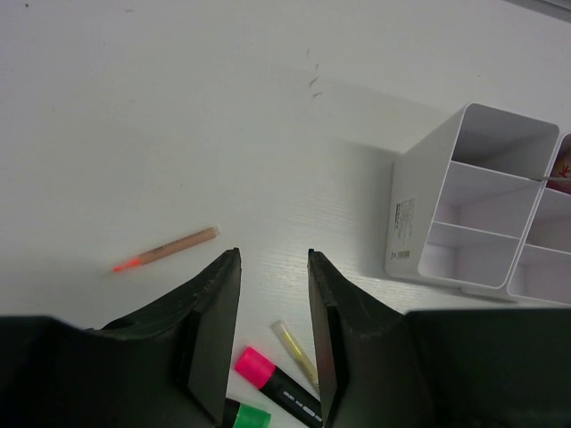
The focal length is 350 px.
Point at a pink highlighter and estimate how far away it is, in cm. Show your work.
Pixel: (268, 379)
Opposite edges: (273, 401), (291, 378)
Span in the image = √((291 − 273)² + (401 − 378)²) = 29 px
True span ≈ 2.6 cm
Depth = focal length × true span / span in the image = 350 × 2.6 / 29 = 31.4 cm
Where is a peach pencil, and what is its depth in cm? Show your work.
Pixel: (169, 249)
Opposite edges: (111, 271), (218, 230)
Span in the image = √((218 − 111)² + (271 − 230)²) = 115 px
True span ≈ 10.8 cm
Depth = focal length × true span / span in the image = 350 × 10.8 / 115 = 32.9 cm
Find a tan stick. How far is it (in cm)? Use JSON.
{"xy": [294, 352], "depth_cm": 34.7}
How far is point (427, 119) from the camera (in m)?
0.44
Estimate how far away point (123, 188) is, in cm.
35.2
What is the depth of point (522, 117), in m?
0.30
